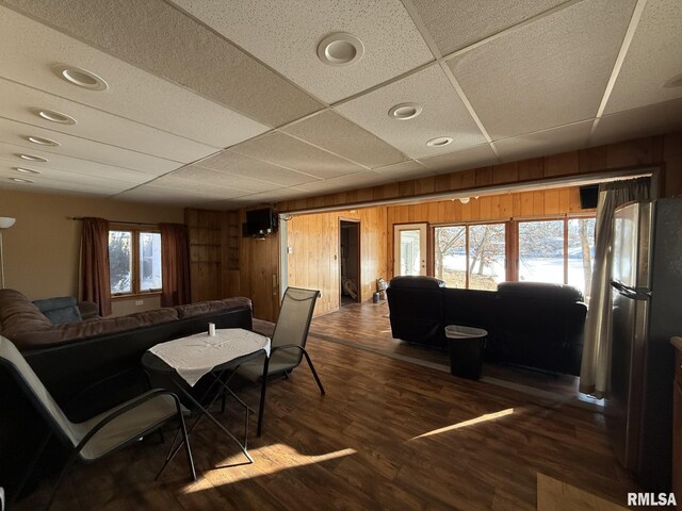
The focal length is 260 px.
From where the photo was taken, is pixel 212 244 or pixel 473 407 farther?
pixel 212 244

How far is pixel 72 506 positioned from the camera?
1.44 meters

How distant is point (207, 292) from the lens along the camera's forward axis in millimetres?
6215

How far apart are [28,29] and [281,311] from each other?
2586mm

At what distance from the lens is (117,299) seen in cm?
508

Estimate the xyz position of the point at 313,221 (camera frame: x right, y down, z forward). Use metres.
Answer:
(-0.59, -0.72, 5.68)

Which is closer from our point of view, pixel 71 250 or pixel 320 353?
pixel 320 353

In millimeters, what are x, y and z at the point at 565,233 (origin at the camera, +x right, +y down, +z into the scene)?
(4658, -454, 5461)

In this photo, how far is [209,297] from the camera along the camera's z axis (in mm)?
6258

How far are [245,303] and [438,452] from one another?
226cm

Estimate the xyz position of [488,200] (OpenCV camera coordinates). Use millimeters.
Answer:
(3468, -1290, 6180)

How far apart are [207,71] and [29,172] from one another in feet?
11.5

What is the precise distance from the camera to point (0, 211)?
4.00 m

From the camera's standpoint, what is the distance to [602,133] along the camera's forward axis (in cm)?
209

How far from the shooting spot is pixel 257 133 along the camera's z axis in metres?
2.06

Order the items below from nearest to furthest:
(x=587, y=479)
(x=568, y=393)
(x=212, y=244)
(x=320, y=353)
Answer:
(x=587, y=479) → (x=568, y=393) → (x=320, y=353) → (x=212, y=244)

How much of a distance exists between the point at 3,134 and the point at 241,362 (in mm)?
2527

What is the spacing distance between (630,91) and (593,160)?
3.55 ft

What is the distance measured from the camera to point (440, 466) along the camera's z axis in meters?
1.71

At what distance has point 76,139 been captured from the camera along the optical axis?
213 cm

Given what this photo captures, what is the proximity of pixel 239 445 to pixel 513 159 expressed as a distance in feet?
11.5

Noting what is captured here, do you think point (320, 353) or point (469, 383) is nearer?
point (469, 383)

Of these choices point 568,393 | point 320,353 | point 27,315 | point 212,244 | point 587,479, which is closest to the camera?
point 587,479
